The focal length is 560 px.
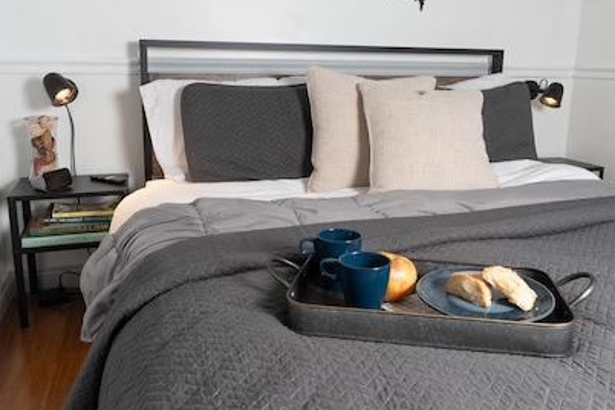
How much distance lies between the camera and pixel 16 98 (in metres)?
2.28

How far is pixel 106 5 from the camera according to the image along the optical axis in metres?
2.27

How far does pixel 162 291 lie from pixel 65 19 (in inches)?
65.1

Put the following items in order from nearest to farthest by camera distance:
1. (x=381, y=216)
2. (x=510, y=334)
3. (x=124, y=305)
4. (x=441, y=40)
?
1. (x=510, y=334)
2. (x=124, y=305)
3. (x=381, y=216)
4. (x=441, y=40)

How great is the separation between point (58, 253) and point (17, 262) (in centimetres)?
40

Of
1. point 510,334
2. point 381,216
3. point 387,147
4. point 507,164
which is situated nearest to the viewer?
point 510,334

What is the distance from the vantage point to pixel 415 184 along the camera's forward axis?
1874mm

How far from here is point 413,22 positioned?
265 cm

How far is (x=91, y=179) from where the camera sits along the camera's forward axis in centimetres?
229

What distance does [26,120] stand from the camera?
2169 mm

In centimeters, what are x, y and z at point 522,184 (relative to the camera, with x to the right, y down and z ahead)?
(77, -8, 201)

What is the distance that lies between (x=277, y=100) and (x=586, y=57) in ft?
5.89

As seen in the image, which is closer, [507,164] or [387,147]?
[387,147]

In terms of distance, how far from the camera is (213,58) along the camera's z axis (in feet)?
7.94

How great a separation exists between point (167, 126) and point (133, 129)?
361mm

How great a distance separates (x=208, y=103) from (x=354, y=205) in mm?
728

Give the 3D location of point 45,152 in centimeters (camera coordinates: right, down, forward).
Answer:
(-101, -21, 219)

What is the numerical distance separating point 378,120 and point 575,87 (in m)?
1.63

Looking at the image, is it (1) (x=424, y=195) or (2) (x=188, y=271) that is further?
(1) (x=424, y=195)

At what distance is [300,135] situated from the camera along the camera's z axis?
2089mm

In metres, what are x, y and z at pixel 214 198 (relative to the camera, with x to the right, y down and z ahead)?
(-0.27, -0.02, 1.68)

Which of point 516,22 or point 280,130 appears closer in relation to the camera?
point 280,130

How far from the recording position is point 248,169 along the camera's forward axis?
204 centimetres
